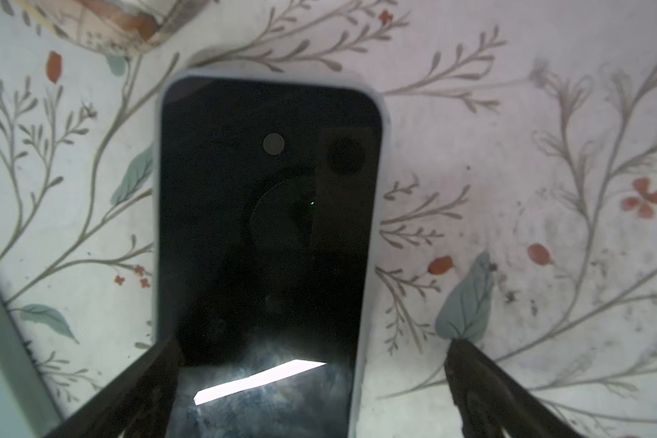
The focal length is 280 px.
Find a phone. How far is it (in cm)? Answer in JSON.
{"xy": [269, 147], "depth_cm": 9.1}
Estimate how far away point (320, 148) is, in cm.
9.0
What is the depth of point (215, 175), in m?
0.093
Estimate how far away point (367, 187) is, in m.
0.091
